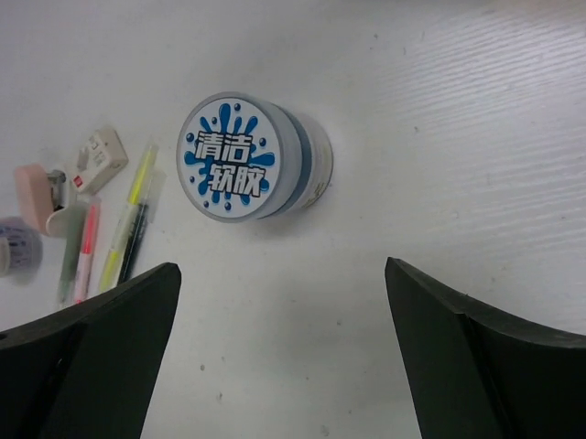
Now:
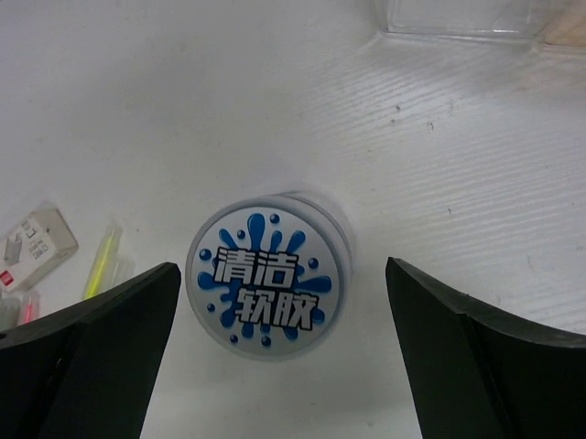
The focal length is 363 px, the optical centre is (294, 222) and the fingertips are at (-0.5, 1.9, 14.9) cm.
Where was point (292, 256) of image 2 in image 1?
[248, 137]
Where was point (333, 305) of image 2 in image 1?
[276, 176]
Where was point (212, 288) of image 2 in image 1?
[194, 164]
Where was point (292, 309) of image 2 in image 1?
[247, 180]
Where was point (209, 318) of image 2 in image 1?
[190, 188]
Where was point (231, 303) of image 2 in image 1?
[205, 175]
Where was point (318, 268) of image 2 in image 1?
[265, 146]
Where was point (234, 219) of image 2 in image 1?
[210, 109]
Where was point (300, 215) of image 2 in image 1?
[255, 103]
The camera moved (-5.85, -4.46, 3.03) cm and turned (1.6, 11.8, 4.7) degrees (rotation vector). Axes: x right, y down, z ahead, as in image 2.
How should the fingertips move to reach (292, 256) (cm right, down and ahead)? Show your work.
Match in image 1: (248, 137)
Lens distortion: small
Corrected for the turn = (248, 137) rotated by (-1.6, -11.8, -4.7) degrees = (163, 151)
Disparity in x = 163 - 292 = -129 px
Pixels from centre = 163 - 294 = -131 px
Depth = (focal length · move right - pixels from centre · move ahead) / disparity = (363 · (-5.85) - (-131) · 3.03) / (-129) = (-2123.55 - (-396.93)) / (-129) = -1726.62 / (-129) = 13.4 cm
Right of the camera = (x - centre x) · depth / focal length = (292 - 294) · 13.4 / 363 = -0.1 cm
Down from the camera = (y - centre y) · depth / focal length = (256 - 222) · 13.4 / 363 = 1.3 cm
Offset = (right, down, depth) - fingertips = (-0.1, 1.3, 13.4) - (-0.5, 1.9, 14.9) = (0.4, -0.6, -1.5) cm
Is that point where the fingertips would close? maybe
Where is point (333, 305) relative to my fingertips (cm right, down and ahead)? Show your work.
Match in image 1: (276, 176)
Lens distortion: small
Corrected for the turn = (276, 176) rotated by (-1.6, -11.8, -4.7) degrees = (196, 190)
Disparity in x = 196 - 333 = -137 px
Pixels from centre = 196 - 294 = -98 px
Depth = (focal length · move right - pixels from centre · move ahead) / disparity = (363 · (-5.85) - (-98) · 3.03) / (-137) = (-2123.55 - (-296.94)) / (-137) = -1826.61 / (-137) = 13.3 cm
Right of the camera = (x - centre x) · depth / focal length = (333 - 294) · 13.3 / 363 = 1.4 cm
Down from the camera = (y - centre y) · depth / focal length = (305 - 222) · 13.3 / 363 = 3.0 cm
Offset = (right, down, depth) - fingertips = (1.4, 3.0, 13.3) - (-0.5, 1.9, 14.9) = (1.9, 1.1, -1.6) cm
Is that point where the fingertips would close? yes
